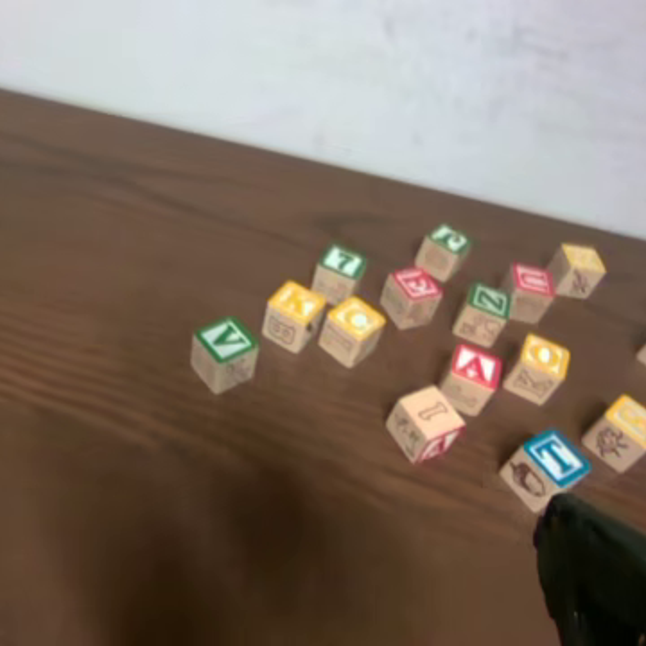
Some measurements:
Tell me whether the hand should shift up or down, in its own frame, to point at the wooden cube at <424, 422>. Go down.
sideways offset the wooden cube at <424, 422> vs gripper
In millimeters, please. 97 mm to the right, roughly.
